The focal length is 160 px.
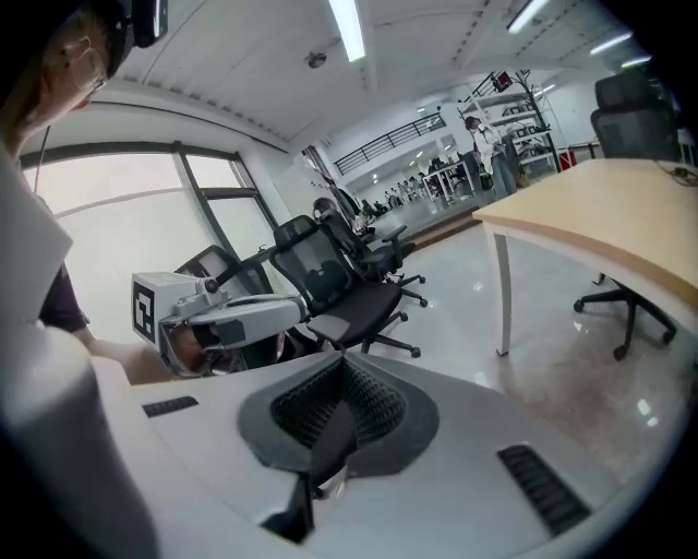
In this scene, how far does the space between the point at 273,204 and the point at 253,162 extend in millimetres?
666

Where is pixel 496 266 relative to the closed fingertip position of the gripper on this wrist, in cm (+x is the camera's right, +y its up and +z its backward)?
(57.1, 8.0, -38.1)

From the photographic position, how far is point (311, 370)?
0.083m

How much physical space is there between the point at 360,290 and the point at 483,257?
1380 mm

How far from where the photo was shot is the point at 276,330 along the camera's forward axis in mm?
130

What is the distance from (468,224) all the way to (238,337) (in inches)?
116.71

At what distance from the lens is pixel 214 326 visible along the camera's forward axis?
116 mm

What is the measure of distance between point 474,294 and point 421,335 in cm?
56.0

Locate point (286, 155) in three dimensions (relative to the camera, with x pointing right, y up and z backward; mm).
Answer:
(-1086, 2176, -2549)

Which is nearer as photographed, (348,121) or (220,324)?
(220,324)

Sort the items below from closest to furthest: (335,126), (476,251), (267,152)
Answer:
(476,251), (267,152), (335,126)

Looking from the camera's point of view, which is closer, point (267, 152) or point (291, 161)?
point (267, 152)

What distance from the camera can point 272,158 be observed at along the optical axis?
2.057 meters

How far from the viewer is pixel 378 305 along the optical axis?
92.1 centimetres

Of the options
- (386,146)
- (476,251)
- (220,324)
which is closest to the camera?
(220,324)

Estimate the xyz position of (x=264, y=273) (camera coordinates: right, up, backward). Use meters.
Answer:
(-0.391, 0.003, -0.749)

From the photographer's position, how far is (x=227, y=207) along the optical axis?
147.9 cm

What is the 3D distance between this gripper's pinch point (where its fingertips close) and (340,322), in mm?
437

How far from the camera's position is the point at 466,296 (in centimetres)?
115.3

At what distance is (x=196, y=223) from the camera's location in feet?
3.743

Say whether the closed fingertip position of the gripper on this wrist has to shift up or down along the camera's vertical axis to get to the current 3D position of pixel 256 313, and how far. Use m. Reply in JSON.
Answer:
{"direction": "up", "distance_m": 0.021}

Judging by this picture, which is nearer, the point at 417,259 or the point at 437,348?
the point at 437,348

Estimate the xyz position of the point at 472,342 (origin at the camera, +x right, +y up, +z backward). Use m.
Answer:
(0.768, -0.411, -0.808)

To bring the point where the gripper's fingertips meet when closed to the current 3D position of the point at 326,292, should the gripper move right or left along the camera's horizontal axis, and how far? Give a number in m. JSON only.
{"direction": "left", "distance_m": 0.134}

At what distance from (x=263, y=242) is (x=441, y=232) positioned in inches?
101.26

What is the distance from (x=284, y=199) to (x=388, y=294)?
183.5 cm

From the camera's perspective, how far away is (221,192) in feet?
4.592
